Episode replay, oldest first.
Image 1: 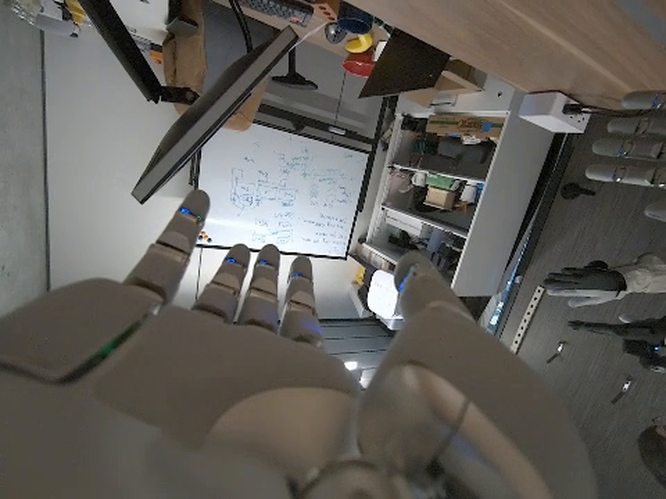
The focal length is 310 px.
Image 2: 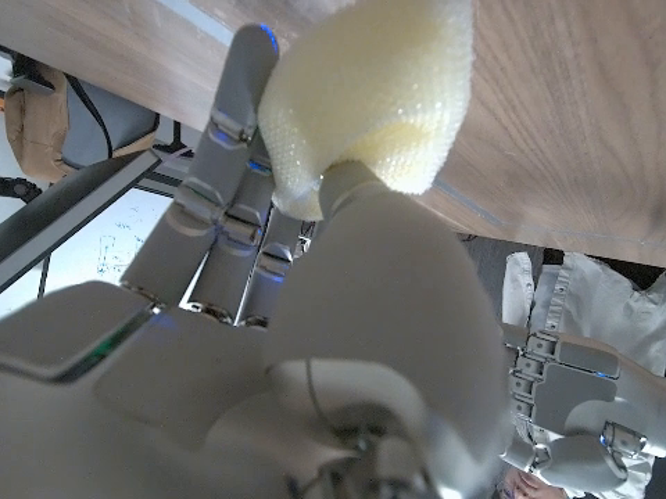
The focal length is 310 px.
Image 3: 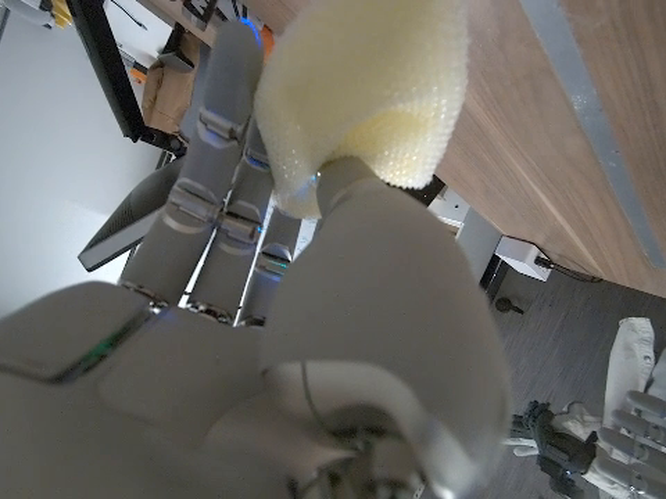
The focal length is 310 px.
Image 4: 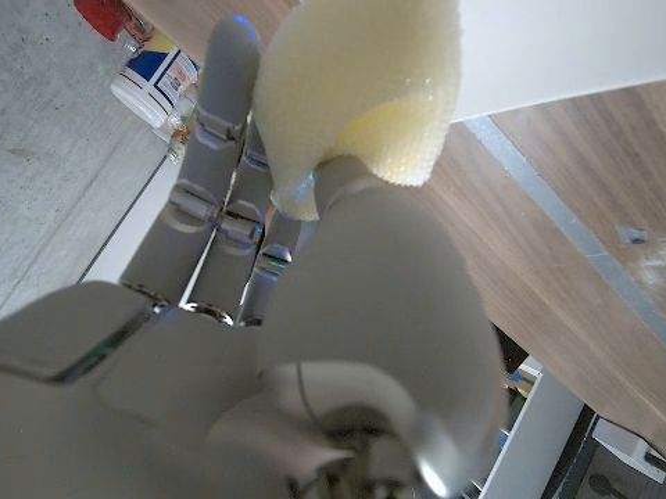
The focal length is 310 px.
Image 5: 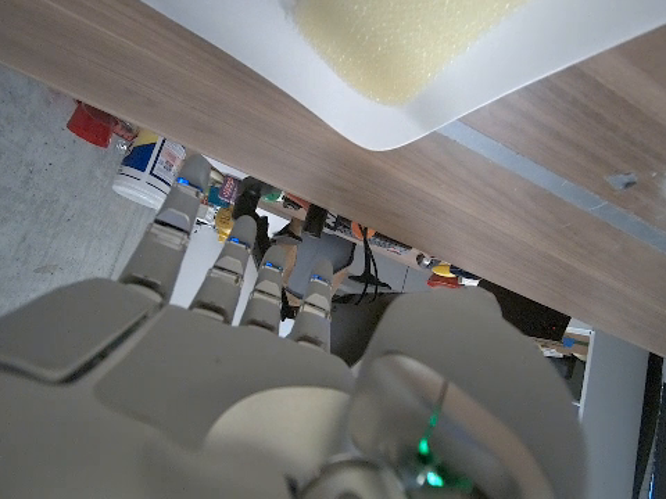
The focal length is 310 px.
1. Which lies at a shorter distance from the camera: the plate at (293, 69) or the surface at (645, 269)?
When the plate at (293, 69) and the surface at (645, 269) are compared by distance to the camera, the closer is the plate at (293, 69).
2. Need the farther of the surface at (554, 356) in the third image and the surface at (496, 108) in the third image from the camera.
Out of the surface at (554, 356) in the third image and the surface at (496, 108) in the third image, the one further from the camera is the surface at (554, 356) in the third image.
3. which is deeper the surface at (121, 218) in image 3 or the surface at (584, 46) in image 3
Comparing how far the surface at (121, 218) in image 3 and the surface at (584, 46) in image 3 are from the camera, the farther is the surface at (121, 218) in image 3.
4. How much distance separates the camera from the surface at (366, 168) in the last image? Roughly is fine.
The distance between the lens and the surface at (366, 168) in the last image is 0.3 meters.
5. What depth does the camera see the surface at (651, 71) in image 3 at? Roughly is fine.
The z-distance from the camera to the surface at (651, 71) in image 3 is 0.2 meters.
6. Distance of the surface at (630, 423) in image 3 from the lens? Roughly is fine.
The surface at (630, 423) in image 3 appears at a camera distance of 0.3 meters.
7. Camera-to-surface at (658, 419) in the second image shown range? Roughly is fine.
The range from the camera to the surface at (658, 419) in the second image shown is 0.3 meters.
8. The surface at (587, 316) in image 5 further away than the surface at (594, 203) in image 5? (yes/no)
Yes.
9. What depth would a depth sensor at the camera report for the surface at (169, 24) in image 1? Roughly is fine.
Looking through the camera, the surface at (169, 24) in image 1 is about 1.2 meters away.
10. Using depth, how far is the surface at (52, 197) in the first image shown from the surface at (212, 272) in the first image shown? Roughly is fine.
distance from the surface at (52, 197) in the first image shown to the surface at (212, 272) in the first image shown is roughly 1.0 meters
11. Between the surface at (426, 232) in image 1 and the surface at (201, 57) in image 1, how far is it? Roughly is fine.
The direct distance between the surface at (201, 57) in image 1 and the surface at (426, 232) in image 1 works out to 1.7 meters.
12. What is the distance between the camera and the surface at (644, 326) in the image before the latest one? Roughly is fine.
From the lens, the surface at (644, 326) in the image before the latest one is about 0.3 meters away.
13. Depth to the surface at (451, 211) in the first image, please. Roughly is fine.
The depth of the surface at (451, 211) in the first image is 2.2 meters.
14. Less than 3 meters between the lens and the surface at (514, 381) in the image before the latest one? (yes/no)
Yes.
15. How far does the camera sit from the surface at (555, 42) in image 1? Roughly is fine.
The range from the camera to the surface at (555, 42) in image 1 is 0.5 meters.
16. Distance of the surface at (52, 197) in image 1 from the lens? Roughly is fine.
The range from the camera to the surface at (52, 197) in image 1 is 1.7 meters.
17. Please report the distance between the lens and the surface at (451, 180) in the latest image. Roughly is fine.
The distance from the camera to the surface at (451, 180) in the latest image is 0.3 meters.
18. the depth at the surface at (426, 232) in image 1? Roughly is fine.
In camera coordinates, the surface at (426, 232) in image 1 has a depth of 2.3 meters.
